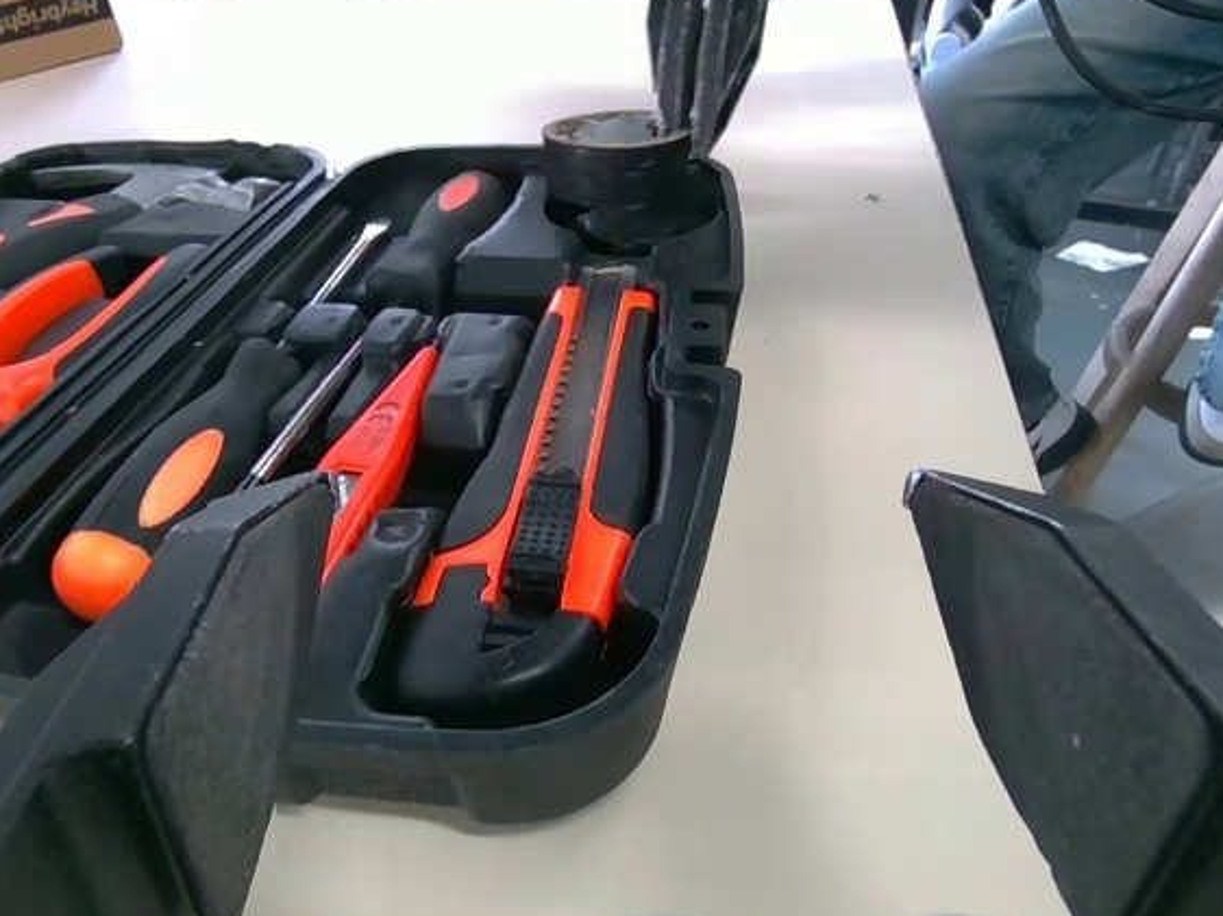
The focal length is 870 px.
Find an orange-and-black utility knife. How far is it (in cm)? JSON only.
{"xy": [519, 586], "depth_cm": 15.3}
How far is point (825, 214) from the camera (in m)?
0.311
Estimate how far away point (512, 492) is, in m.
0.174
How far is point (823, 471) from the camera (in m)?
0.207
